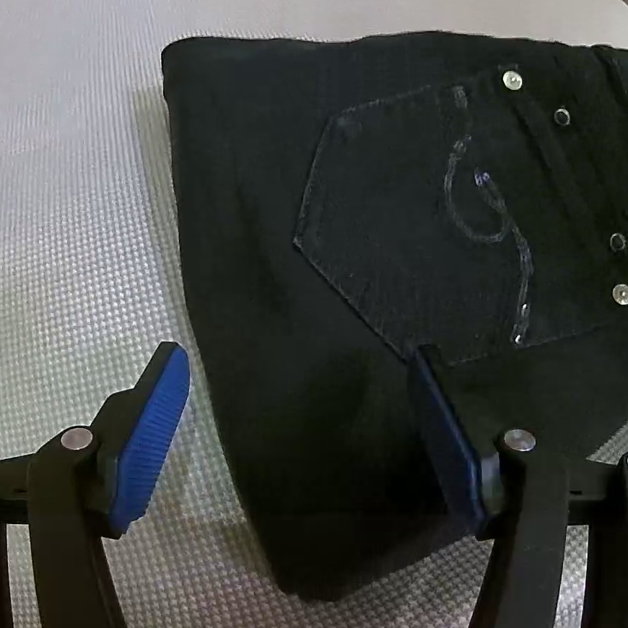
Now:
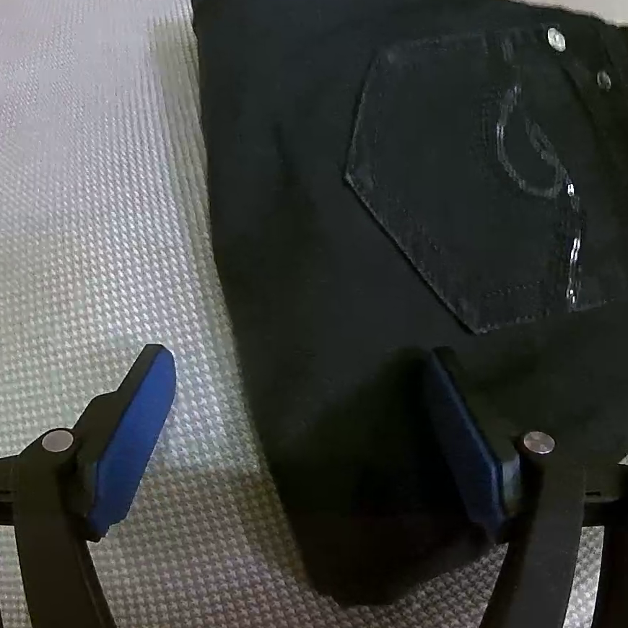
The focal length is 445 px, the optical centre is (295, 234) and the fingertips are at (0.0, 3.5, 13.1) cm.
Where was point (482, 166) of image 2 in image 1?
[429, 218]
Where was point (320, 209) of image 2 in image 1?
[275, 269]
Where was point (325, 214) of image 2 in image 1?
[279, 274]
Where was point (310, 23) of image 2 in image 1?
[265, 84]
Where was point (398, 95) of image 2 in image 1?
[348, 158]
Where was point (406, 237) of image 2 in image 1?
[353, 291]
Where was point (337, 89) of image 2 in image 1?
[293, 154]
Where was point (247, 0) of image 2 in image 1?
[210, 71]
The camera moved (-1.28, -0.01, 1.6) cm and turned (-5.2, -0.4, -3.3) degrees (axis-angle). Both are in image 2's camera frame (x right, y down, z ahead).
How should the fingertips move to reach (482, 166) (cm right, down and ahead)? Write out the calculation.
Match in image 1: (429, 218)
Lens distortion: too large to triangulate
Estimated depth ≈ 14.2 cm
Right of the camera ≈ 6.4 cm
Down from the camera ≈ -2.3 cm
From the fingertips = (right, down, depth) - fingertips = (6.4, -2.3, 14.2) - (0.0, 3.5, 13.1) = (6.4, -5.8, 1.1) cm
Between the fingers? no
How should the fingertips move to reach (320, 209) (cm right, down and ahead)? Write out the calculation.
Match in image 1: (275, 269)
Lens distortion: small
Corrected for the turn = (275, 269) rotated by (5.2, 0.4, 3.3) degrees = (277, 227)
Disparity in x = 277 - 320 = -43 px
Pixels from centre = 277 - 295 = -18 px
Depth = (focal length * move right - pixels from centre * move ahead) / disparity = (445 * (-1.28) - (-18) * 1.6) / (-43) = (-569.6 - (-28.8)) / (-43) = -540.8 / (-43) = 12.6 cm
Right of the camera = (x - centre x) * depth / focal length = (320 - 295) * 12.6 / 445 = 0.7 cm
Down from the camera = (y - centre y) * depth / focal length = (209 - 234) * 12.6 / 445 = -0.7 cm
From the fingertips = (right, down, depth) - fingertips = (0.7, -0.7, 12.6) - (0.0, 3.5, 13.1) = (0.7, -4.2, -0.5) cm
Between the fingers? no
